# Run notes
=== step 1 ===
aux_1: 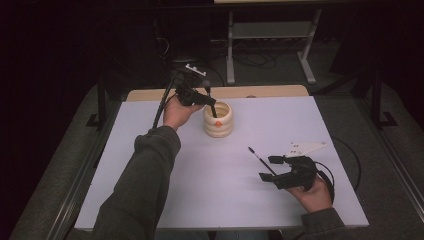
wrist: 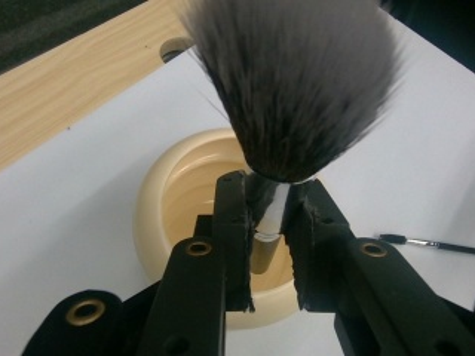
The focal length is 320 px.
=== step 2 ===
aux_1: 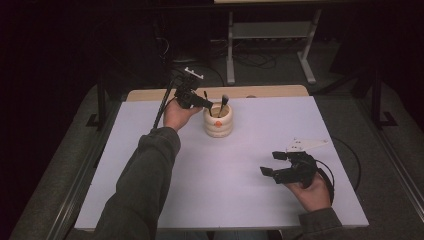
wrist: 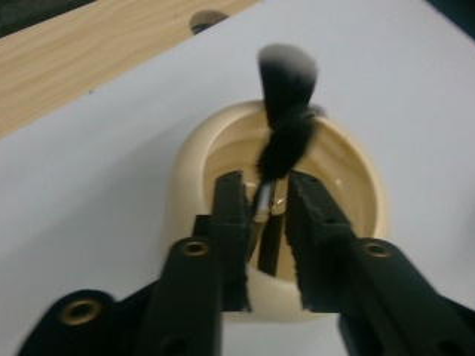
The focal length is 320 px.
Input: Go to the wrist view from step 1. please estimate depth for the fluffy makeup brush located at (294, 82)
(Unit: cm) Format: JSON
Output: {"result_cm": 6.2}
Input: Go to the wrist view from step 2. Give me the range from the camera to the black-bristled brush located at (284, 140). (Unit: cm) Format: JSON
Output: {"result_cm": 11.3}
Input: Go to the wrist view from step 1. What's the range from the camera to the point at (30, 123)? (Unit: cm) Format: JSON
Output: {"result_cm": 27.7}
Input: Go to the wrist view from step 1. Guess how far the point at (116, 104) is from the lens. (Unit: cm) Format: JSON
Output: {"result_cm": 27.6}
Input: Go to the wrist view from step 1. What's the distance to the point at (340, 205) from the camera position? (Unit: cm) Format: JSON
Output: {"result_cm": 27.6}
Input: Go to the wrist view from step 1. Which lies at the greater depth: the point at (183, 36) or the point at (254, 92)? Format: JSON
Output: {"result": "point at (183, 36)"}
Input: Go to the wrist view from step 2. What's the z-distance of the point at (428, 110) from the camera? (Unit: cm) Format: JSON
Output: {"result_cm": 31.6}
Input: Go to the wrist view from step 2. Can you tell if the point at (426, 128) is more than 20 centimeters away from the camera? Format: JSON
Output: {"result": true}
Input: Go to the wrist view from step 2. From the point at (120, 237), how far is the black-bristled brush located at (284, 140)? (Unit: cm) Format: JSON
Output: {"result_cm": 13.7}
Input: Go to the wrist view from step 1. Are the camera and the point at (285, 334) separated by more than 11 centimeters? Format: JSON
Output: {"result": true}
